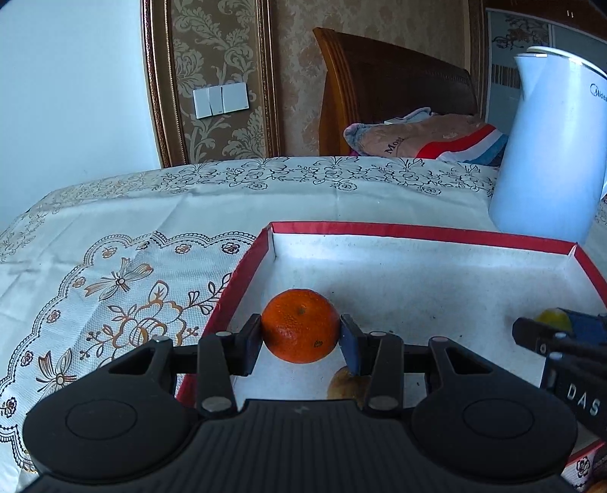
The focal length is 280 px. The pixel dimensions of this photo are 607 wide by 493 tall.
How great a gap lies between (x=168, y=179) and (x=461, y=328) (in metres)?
0.479

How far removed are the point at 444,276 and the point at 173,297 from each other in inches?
8.81

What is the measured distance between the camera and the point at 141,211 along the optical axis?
34.8cm

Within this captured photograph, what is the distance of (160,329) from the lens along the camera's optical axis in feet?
0.616

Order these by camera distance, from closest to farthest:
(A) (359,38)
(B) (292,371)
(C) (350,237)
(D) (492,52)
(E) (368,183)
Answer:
(B) (292,371), (C) (350,237), (E) (368,183), (A) (359,38), (D) (492,52)

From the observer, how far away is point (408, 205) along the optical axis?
328mm

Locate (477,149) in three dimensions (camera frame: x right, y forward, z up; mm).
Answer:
(813, 1061, 472)

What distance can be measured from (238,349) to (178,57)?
0.822m

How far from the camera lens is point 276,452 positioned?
45mm

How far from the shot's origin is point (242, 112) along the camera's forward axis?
2.671ft

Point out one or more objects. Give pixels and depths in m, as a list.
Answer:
- brown fruit [347,384]: 0.126 m
- red-rimmed tray [417,230]: 0.220 m
- orange [301,325]: 0.134 m

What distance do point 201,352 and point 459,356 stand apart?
0.087 meters

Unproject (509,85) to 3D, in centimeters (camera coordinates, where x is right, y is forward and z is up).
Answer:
(242.1, 217.6, 193.7)

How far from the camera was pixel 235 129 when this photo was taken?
82.7 cm

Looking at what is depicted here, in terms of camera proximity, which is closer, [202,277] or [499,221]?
[202,277]

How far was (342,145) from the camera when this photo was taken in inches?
41.12

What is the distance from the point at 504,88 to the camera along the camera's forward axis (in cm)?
225.4

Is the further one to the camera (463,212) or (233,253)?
(463,212)
